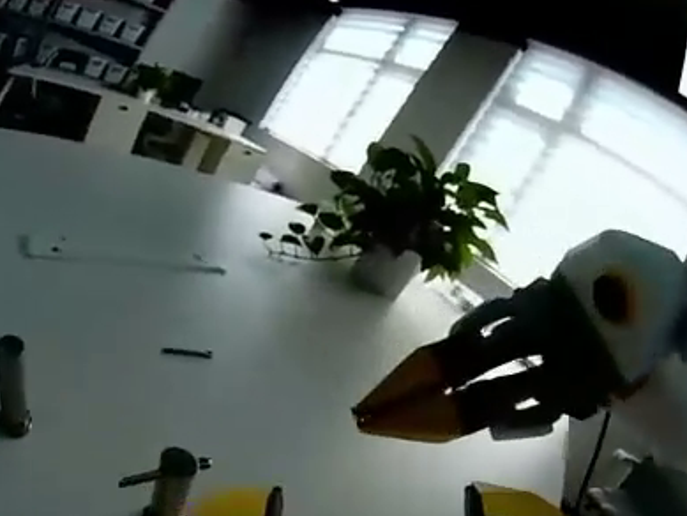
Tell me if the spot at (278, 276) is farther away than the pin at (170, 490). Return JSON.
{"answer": true}
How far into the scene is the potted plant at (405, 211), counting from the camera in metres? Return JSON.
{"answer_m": 0.79}
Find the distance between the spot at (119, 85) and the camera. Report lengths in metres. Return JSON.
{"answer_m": 3.87}
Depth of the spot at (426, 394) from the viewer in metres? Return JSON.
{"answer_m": 0.16}
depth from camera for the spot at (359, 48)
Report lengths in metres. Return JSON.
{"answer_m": 3.69}
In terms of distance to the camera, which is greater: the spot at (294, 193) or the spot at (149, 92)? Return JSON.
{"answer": "spot at (294, 193)"}
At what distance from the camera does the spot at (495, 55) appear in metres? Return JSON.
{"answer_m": 2.56}
